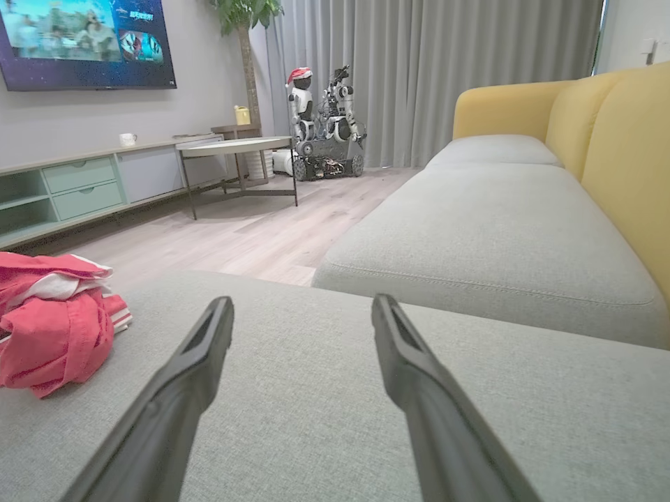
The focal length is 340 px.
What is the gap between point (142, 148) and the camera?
7.215 feet

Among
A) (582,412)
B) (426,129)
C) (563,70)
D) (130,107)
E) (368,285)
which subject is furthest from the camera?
(426,129)

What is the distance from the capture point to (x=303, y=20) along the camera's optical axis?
3697 mm

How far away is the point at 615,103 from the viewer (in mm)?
1094

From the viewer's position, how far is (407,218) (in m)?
0.799

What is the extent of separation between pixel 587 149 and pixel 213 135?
8.323 ft

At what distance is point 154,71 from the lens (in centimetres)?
252.4

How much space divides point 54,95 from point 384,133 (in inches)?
112.41

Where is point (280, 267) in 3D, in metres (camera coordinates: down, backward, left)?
(0.073, -1.481, 0.240)

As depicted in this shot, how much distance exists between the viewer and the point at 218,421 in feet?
0.838

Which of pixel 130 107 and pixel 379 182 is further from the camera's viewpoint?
pixel 379 182

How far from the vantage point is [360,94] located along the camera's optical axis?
372.1 cm

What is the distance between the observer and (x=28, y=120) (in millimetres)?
1839

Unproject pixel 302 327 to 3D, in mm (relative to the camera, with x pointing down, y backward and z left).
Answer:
(87, -383, 37)

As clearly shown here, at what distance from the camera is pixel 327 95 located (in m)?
3.456

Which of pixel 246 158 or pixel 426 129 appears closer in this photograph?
pixel 246 158

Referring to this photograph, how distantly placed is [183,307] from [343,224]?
5.345 ft

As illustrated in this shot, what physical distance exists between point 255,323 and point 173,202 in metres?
2.831

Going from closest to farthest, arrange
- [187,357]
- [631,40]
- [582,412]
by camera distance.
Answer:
1. [187,357]
2. [582,412]
3. [631,40]

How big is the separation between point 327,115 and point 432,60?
1.059 metres

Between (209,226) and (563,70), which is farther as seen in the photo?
(563,70)

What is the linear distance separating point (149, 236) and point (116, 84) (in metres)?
1.129

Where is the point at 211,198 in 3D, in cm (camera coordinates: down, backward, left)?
(-44.8, -287.2, 104.9)
